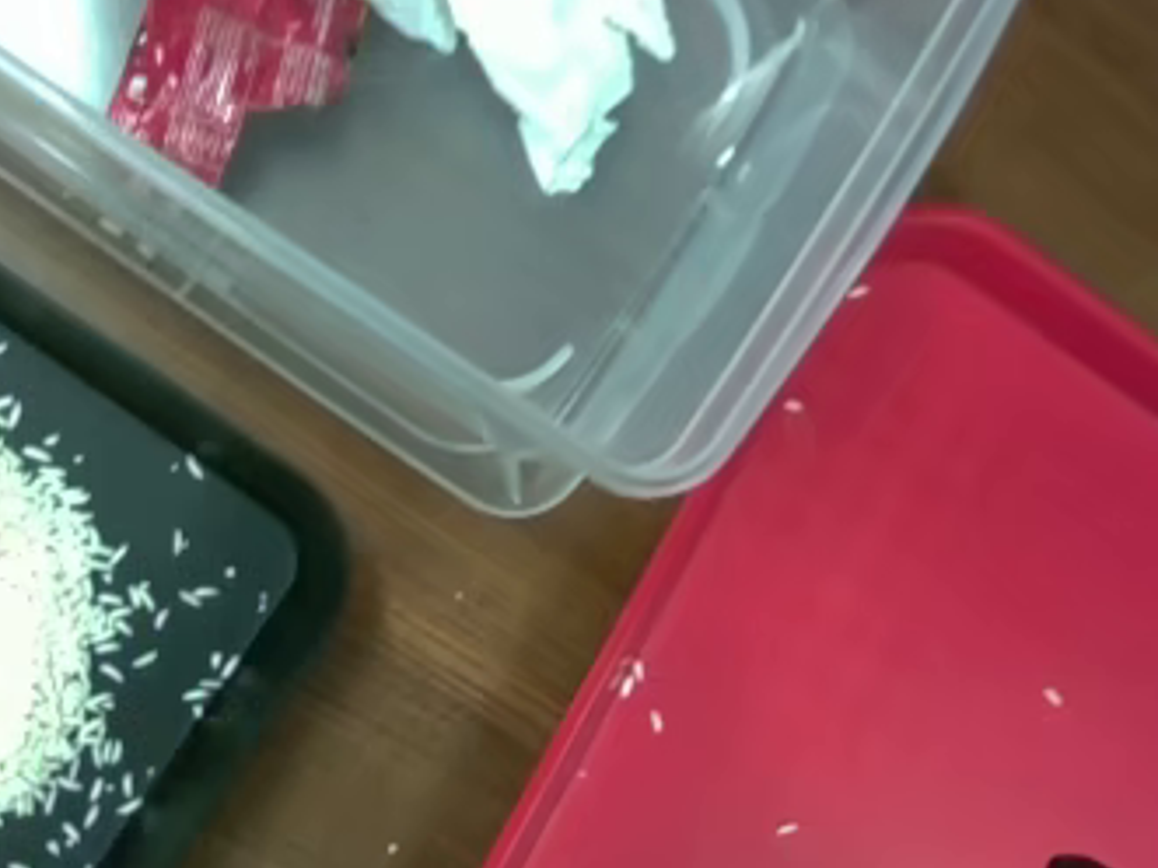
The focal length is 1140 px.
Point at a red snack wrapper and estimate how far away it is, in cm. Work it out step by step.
Pixel: (253, 22)
Endpoints: (143, 14), (346, 70)
Size in the image = √((346 − 143)² + (70 − 14)²) = 211 px
Actual size ≈ 5.1 cm
Depth = focal length × actual size / size in the image = 1140 × 5.1 / 211 = 27.6 cm
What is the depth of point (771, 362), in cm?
22.4
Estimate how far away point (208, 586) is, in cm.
30.3
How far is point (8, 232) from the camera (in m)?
0.293
